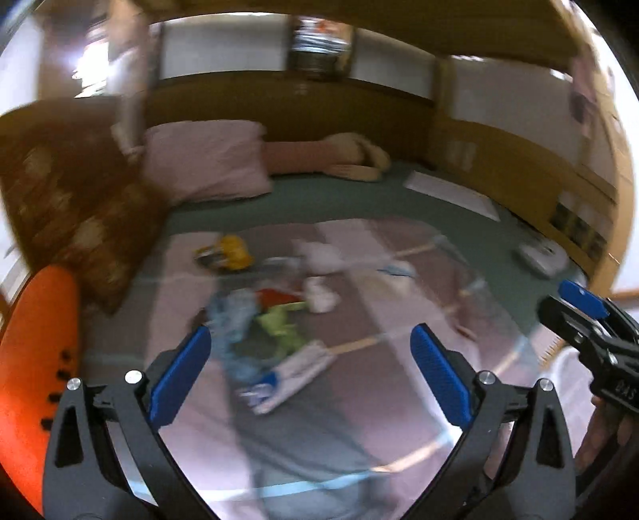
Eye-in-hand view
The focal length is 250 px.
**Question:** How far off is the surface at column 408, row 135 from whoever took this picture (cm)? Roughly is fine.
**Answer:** 148 cm

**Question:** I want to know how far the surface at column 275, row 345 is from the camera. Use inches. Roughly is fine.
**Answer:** 14 in

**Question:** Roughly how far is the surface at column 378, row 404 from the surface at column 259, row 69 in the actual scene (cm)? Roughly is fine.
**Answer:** 153 cm

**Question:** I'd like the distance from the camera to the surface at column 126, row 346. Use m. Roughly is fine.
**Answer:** 0.31 m

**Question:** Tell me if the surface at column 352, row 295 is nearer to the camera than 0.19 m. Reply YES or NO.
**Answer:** NO

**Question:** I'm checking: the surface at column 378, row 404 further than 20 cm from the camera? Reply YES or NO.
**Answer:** YES

